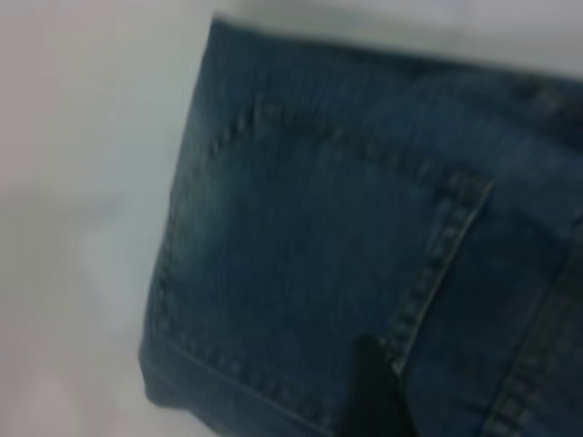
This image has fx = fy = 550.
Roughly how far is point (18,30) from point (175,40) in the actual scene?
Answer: 121 mm.
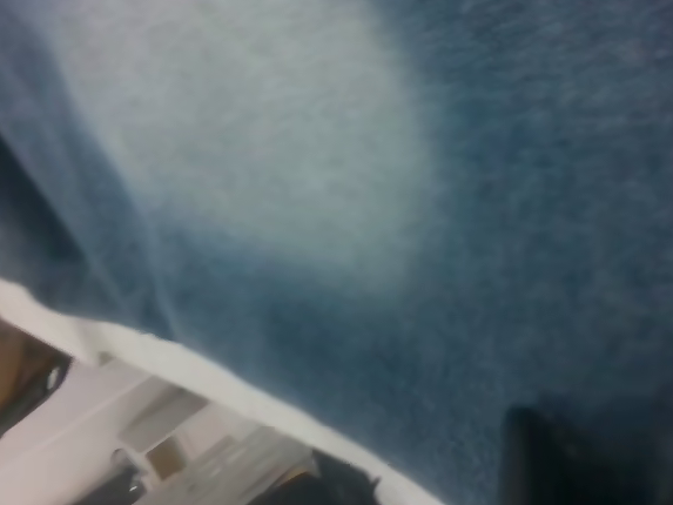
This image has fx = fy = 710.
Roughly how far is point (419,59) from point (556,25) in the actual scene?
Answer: 31 mm.
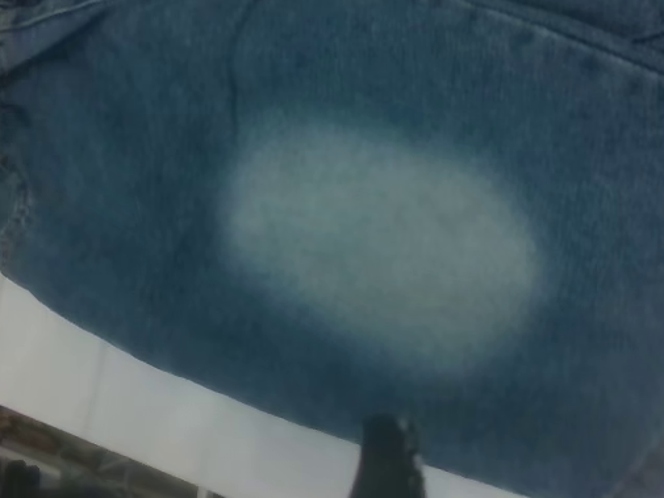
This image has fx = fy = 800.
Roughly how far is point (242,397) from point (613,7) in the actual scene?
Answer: 242 mm.
